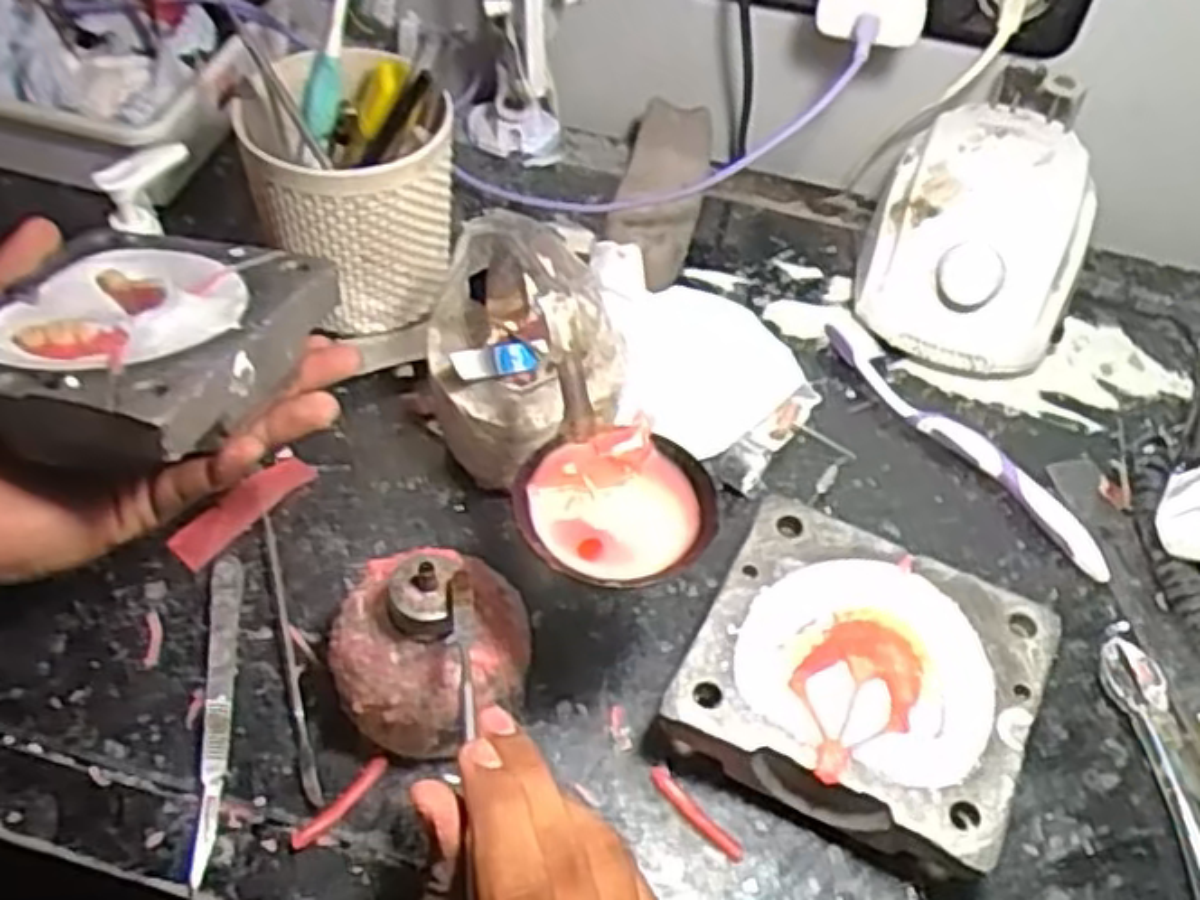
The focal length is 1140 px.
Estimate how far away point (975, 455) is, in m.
0.555
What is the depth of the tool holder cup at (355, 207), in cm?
55.4
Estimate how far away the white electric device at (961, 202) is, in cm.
61.1
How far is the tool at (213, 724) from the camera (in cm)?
45.0
